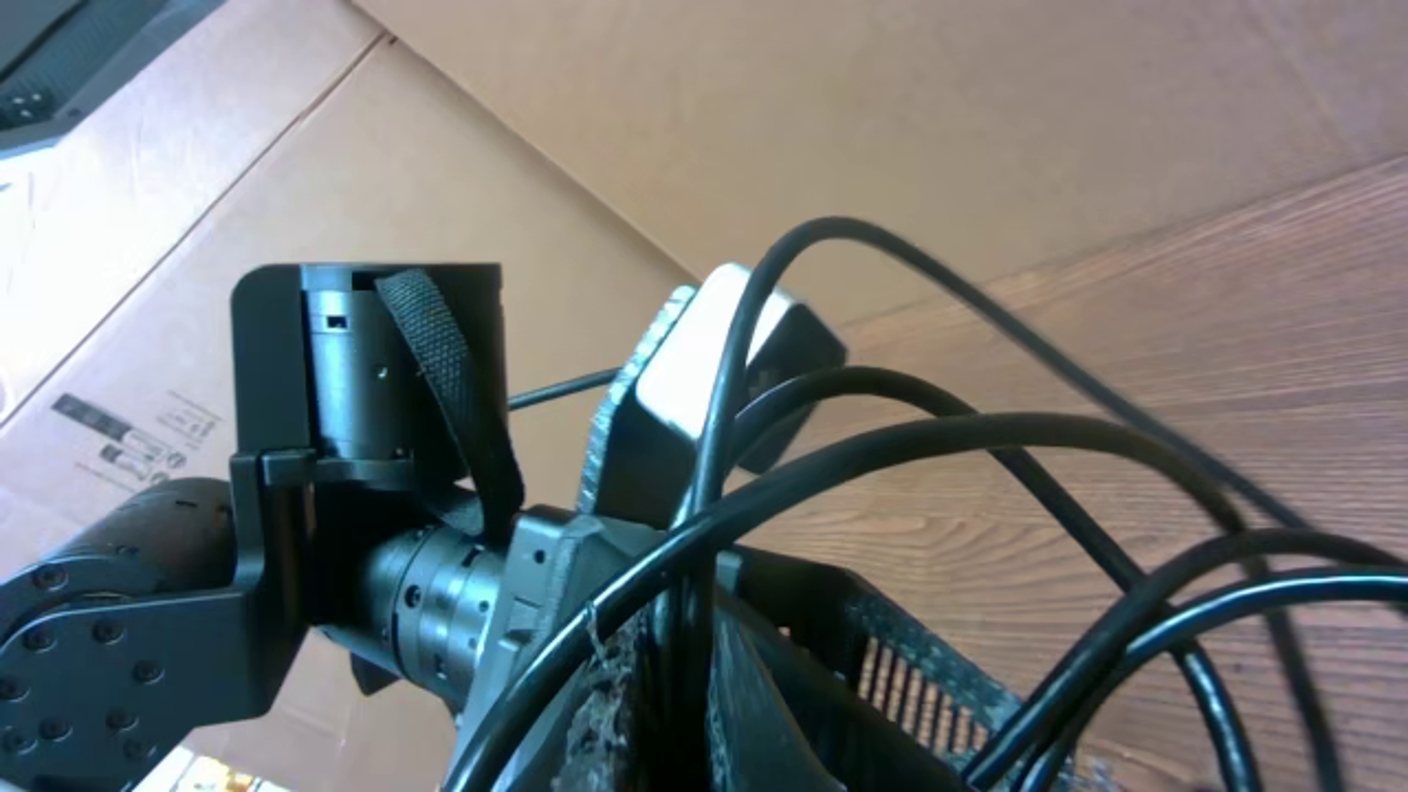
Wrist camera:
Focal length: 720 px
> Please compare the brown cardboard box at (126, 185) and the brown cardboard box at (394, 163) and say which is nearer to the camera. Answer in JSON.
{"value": "brown cardboard box at (126, 185)"}
